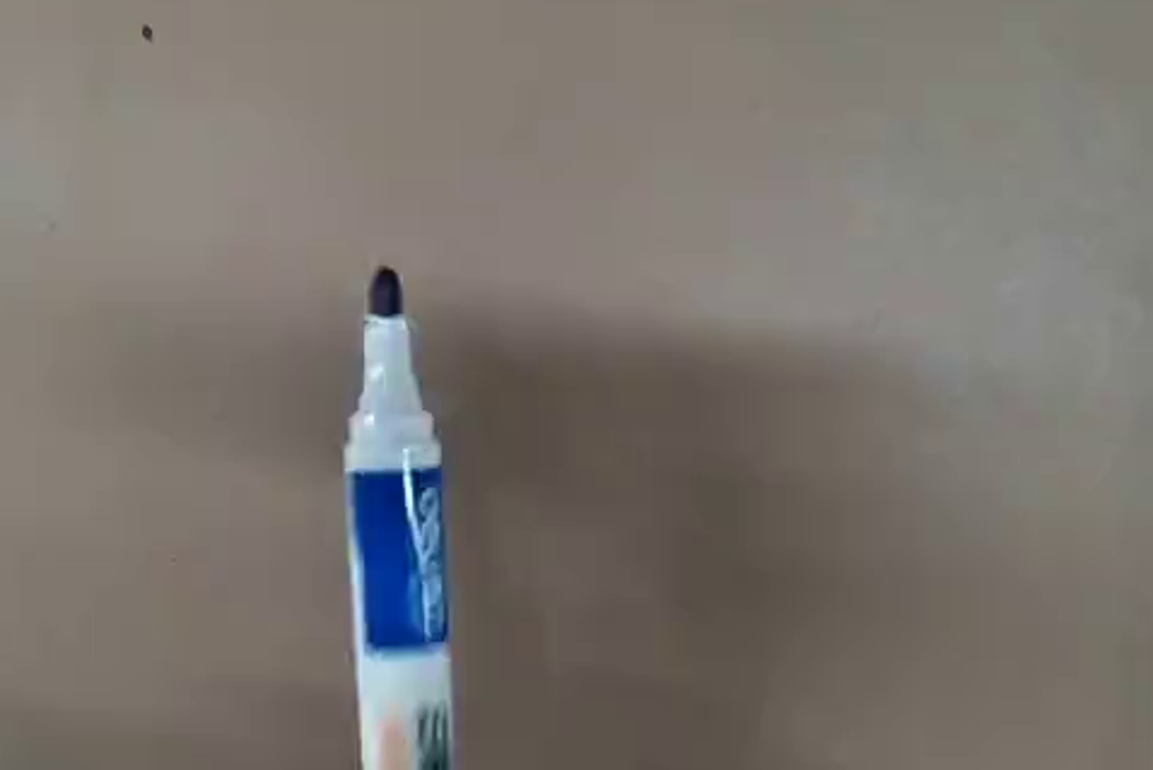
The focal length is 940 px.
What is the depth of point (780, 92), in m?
0.177
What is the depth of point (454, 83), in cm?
19.3
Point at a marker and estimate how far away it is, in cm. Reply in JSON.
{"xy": [394, 447], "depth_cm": 13.7}
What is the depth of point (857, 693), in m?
0.192
